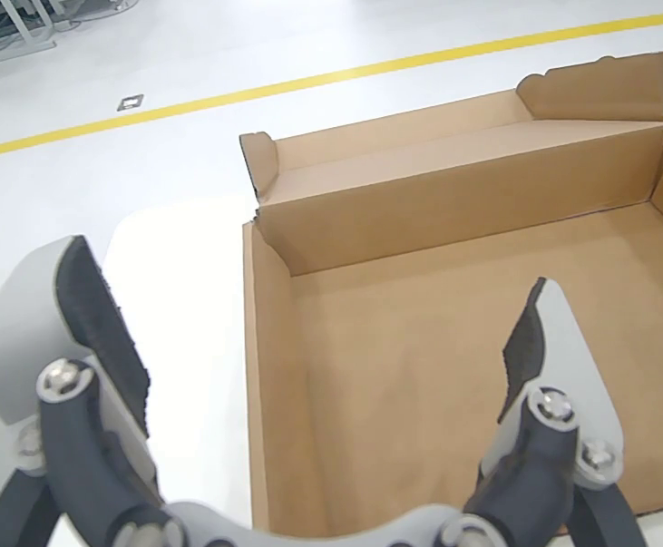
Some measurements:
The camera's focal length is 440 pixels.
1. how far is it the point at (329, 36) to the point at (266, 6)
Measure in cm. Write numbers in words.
Seventy-one centimetres
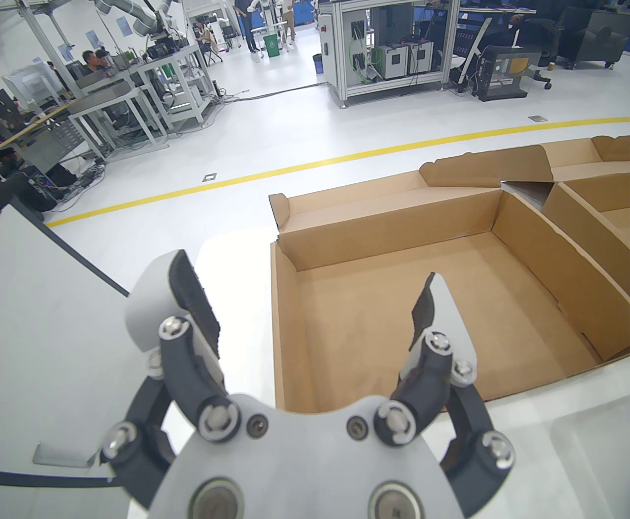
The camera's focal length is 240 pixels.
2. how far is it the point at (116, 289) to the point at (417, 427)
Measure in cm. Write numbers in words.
Sixty-five centimetres
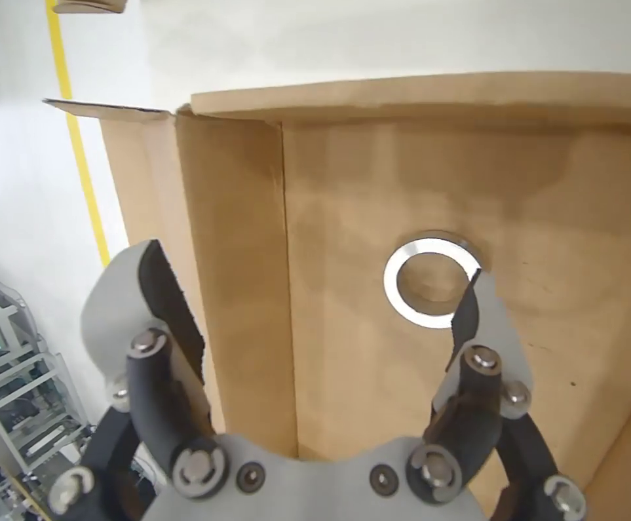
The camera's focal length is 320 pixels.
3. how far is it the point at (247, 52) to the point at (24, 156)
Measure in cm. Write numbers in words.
Two hundred forty-eight centimetres
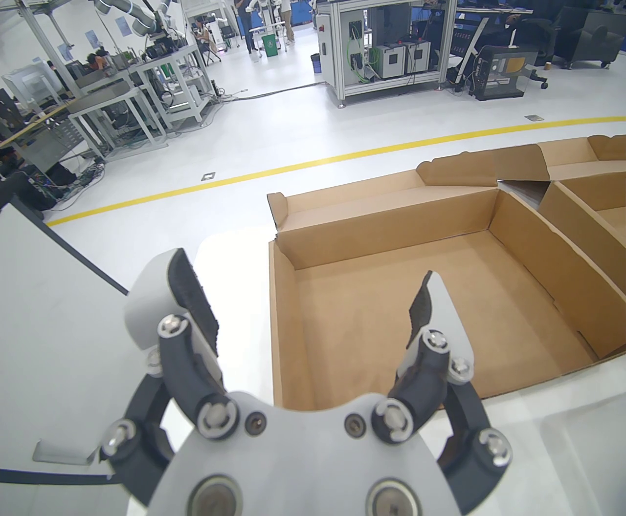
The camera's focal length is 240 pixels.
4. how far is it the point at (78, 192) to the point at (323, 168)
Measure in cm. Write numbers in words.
Two hundred ninety centimetres
